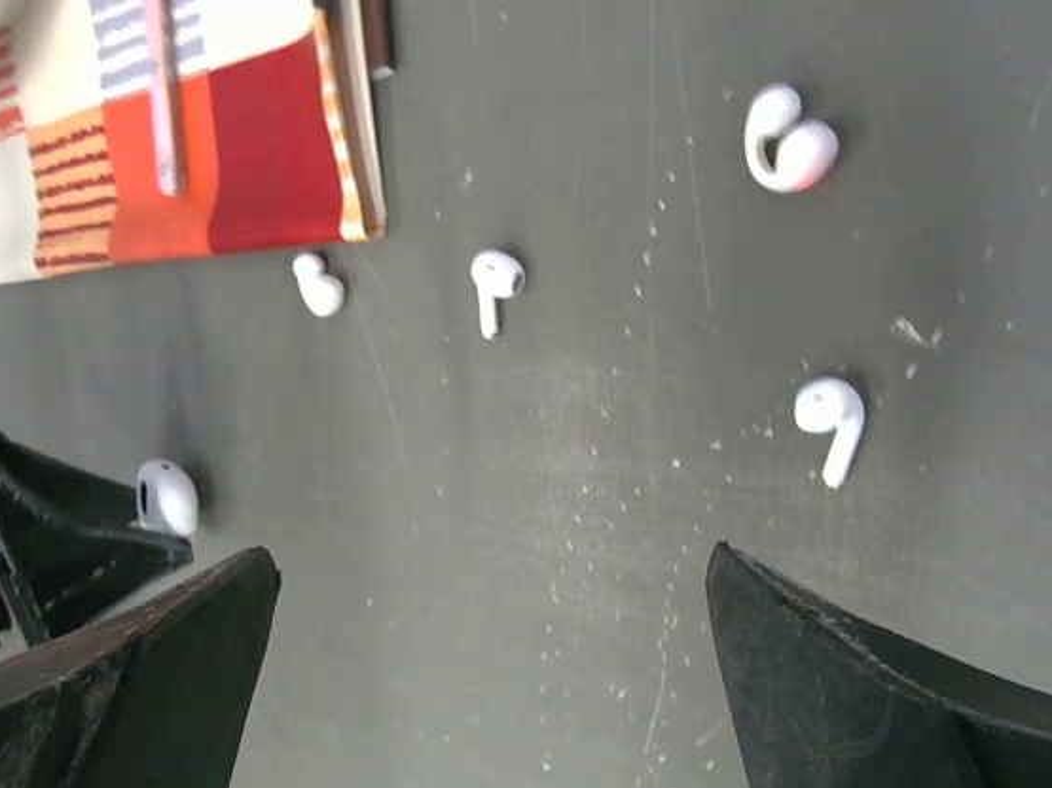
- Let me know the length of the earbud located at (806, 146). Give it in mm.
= 29
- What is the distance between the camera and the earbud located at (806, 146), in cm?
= 19.8
